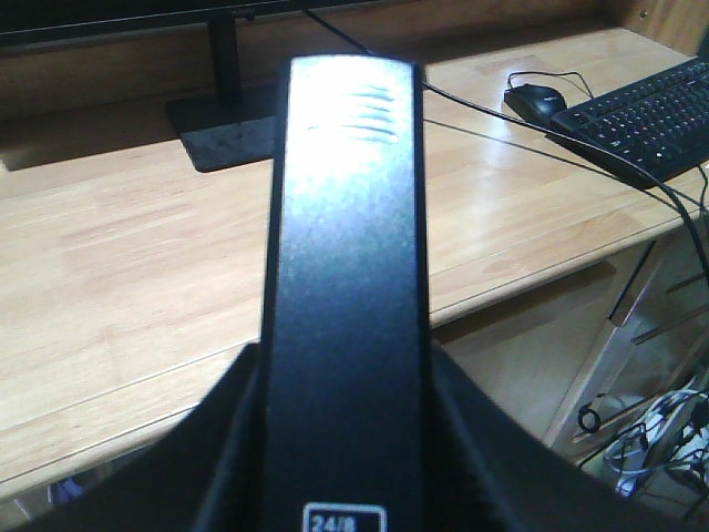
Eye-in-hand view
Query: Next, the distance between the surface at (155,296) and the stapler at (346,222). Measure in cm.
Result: about 42.5 centimetres
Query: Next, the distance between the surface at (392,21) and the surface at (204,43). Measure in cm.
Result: about 32.1 centimetres
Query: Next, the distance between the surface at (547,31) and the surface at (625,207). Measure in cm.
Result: about 55.9 centimetres
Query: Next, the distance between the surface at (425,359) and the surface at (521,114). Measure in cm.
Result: about 75.1 centimetres
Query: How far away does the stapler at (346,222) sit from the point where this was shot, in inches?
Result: about 4.2 inches
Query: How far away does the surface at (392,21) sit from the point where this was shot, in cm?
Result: about 91.4 centimetres
